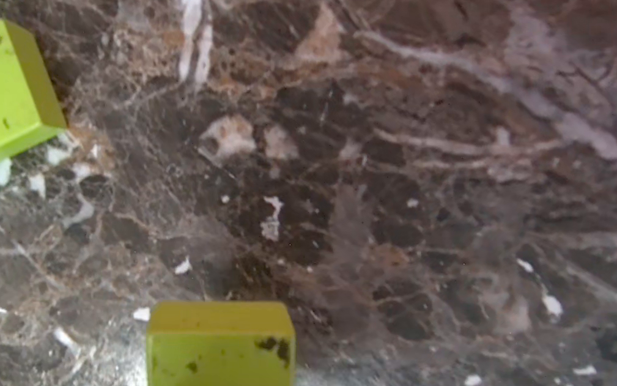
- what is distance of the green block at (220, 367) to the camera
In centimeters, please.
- 7.9 centimeters
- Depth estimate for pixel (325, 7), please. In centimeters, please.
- 12.1 centimeters
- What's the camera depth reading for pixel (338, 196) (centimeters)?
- 12.5 centimeters
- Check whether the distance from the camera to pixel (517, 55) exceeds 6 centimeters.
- yes
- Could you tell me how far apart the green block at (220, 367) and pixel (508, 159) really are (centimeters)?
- 9.4 centimeters
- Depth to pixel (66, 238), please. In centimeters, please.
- 11.8 centimeters
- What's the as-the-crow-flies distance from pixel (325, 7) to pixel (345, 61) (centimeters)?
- 1.5 centimeters
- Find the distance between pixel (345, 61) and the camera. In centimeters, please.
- 12.3 centimeters
